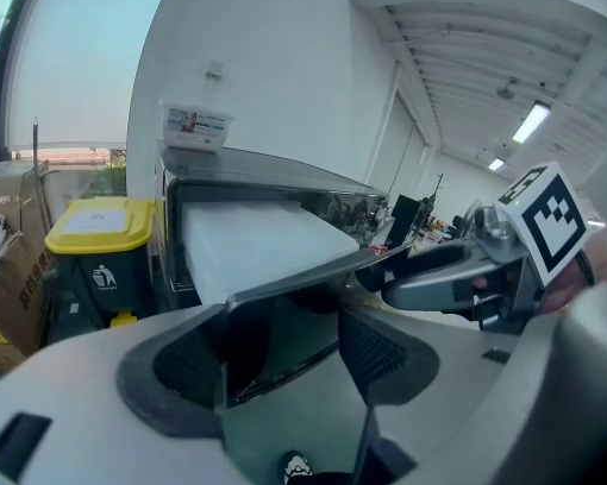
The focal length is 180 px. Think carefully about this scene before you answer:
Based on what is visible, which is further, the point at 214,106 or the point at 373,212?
the point at 214,106

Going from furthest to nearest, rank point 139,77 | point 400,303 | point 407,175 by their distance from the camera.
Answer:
point 407,175 → point 139,77 → point 400,303

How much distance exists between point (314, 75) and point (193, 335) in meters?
1.476

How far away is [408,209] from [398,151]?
1075 mm

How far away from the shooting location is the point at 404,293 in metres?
0.150

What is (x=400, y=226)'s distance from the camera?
2892 millimetres

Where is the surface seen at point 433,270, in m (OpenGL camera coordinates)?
(0.114, -0.027, -0.143)

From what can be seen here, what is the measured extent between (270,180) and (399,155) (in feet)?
11.880

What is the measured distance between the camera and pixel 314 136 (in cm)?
123.6

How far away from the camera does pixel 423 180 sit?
15.043 feet

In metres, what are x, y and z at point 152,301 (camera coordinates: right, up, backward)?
(-0.657, -0.287, -0.632)

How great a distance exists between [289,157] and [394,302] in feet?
4.063

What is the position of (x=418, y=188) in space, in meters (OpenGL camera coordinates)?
(3.406, 1.492, -4.723)

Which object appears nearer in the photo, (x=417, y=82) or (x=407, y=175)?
(x=417, y=82)

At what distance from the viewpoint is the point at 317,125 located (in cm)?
119.5

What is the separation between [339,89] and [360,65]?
394mm

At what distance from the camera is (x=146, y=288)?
0.563m

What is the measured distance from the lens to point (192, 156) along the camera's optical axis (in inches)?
9.59

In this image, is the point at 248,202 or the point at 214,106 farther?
the point at 214,106

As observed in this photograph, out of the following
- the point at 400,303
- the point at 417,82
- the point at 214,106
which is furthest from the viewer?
the point at 417,82

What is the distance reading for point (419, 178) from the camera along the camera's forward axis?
4.575 m

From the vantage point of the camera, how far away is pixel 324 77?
0.988m

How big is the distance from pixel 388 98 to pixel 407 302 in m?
2.496
